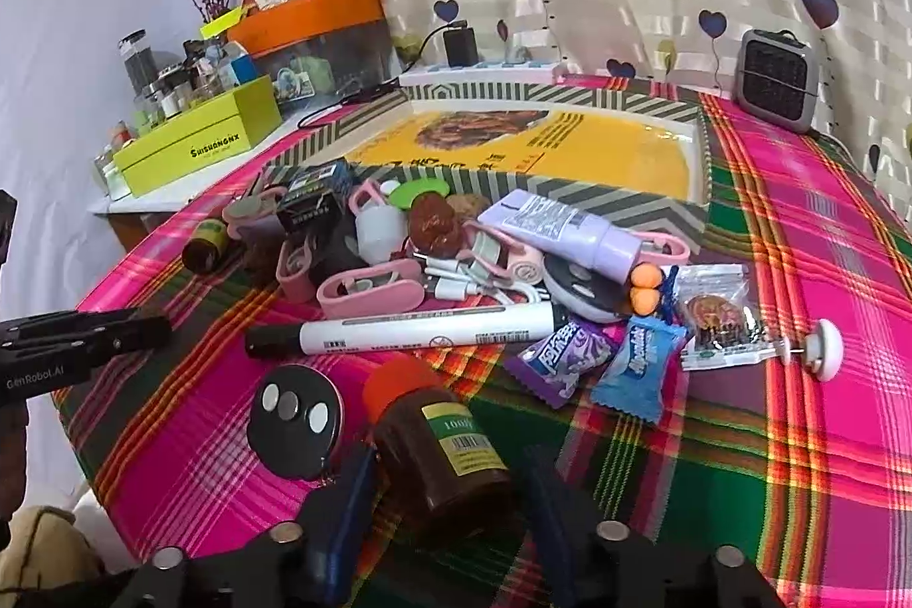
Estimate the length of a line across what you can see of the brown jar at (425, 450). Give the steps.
Real size ≈ 2.9 cm
Edge pixels: (385, 470), (477, 426)
Size in the image = √((477 - 385)² + (470 - 426)²) = 102 px
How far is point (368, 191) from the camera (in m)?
0.212
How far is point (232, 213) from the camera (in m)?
0.217
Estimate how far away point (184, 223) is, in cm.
34.9
